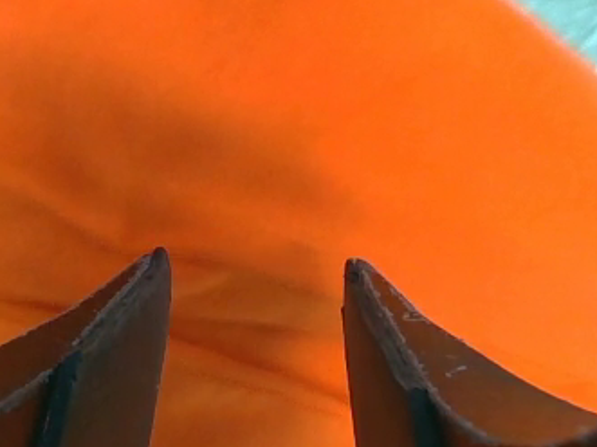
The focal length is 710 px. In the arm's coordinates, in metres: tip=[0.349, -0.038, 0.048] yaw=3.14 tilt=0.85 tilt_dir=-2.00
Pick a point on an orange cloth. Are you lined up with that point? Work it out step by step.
Orange cloth: at (74, 35)
Where the gripper would land if it went straight down: (207, 245)
Gap right in the picture ≈ -0.031 m
Gap up in the picture ≈ 0.050 m
Picture right, in the arm's axes = (cos(yaw), sin(yaw)) = (cos(3.14), sin(3.14)) = (-1.000, 0.002)
Picture up, in the arm's axes = (-sin(yaw), cos(yaw)) = (-0.002, -1.000)
Move = gap right × picture right + gap up × picture up = -0.031 × (-1.000, 0.002) + 0.050 × (-0.002, -1.000) = (0.031, -0.050) m
Goal = tip + move = (0.349, -0.038) + (0.031, -0.050) = (0.380, -0.088) m
Distance to move = √(0.031² + (-0.050)²) = 0.059 m
Lined up (within 0.02 m)? 0.059 ≥ 0.02, so no
